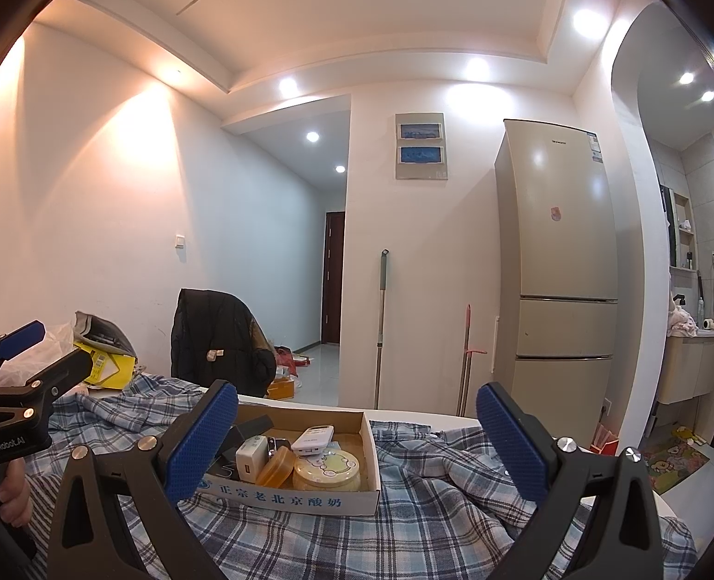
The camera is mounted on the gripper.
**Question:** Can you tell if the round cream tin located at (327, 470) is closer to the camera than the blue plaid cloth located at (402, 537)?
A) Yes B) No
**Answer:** B)

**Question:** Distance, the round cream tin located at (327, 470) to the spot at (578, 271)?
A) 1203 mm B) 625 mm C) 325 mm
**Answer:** A)

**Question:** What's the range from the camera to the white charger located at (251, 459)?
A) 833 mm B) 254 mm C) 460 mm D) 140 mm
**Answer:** B)

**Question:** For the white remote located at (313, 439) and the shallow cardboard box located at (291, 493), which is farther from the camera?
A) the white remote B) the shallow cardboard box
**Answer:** A)

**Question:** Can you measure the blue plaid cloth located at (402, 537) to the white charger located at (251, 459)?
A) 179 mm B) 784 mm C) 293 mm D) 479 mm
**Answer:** A)

